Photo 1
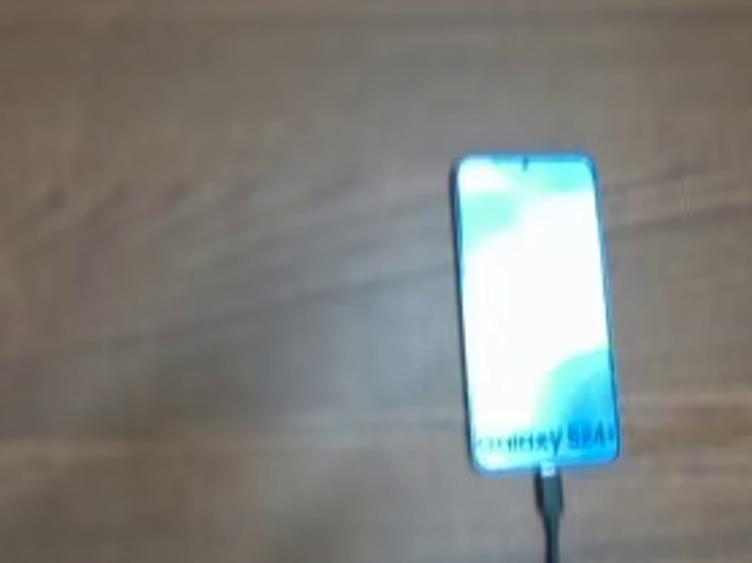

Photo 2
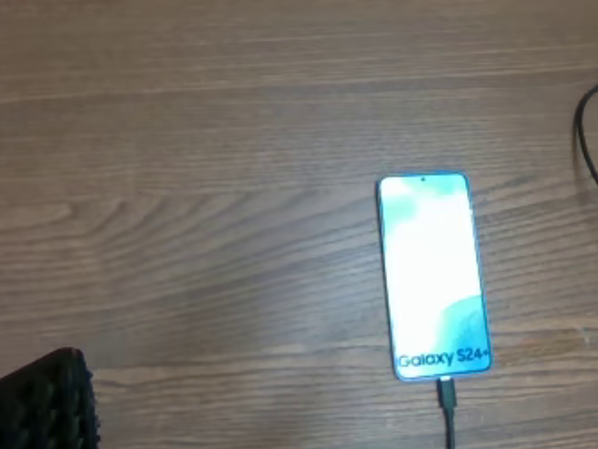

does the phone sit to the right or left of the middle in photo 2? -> right
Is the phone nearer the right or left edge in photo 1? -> right
